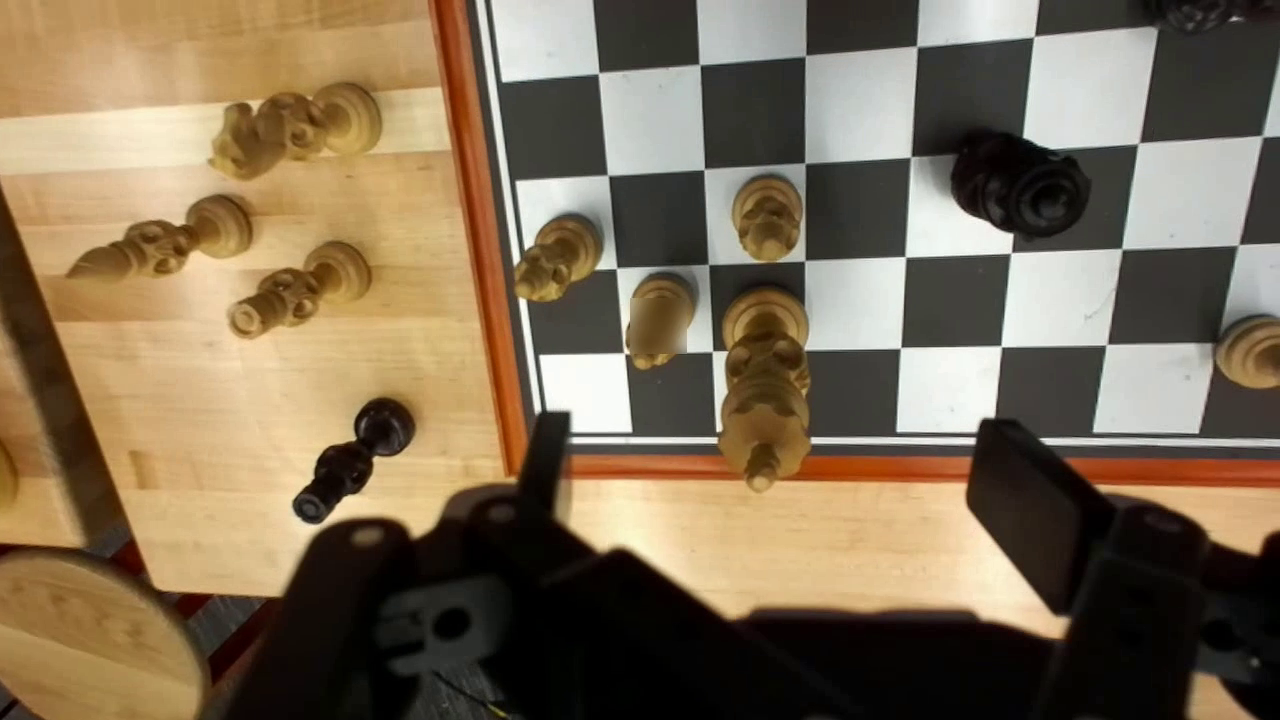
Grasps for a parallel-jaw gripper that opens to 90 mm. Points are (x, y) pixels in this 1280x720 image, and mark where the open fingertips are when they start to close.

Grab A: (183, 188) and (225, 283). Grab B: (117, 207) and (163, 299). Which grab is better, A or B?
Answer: B

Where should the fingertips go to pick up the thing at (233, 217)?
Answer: [[99, 218], [177, 284]]

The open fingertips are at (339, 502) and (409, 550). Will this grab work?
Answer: No

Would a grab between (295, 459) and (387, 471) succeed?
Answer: Yes

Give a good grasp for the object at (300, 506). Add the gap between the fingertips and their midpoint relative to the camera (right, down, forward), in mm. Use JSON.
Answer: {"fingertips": [[308, 433], [382, 501]], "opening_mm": 46, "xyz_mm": [-140, 51, 348]}

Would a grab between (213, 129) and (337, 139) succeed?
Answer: Yes

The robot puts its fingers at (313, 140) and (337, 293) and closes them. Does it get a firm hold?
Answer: No

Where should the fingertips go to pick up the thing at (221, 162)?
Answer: [[237, 95], [316, 169]]

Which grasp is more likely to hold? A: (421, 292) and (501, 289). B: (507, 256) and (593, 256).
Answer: B

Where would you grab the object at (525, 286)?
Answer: [[478, 226], [622, 302]]

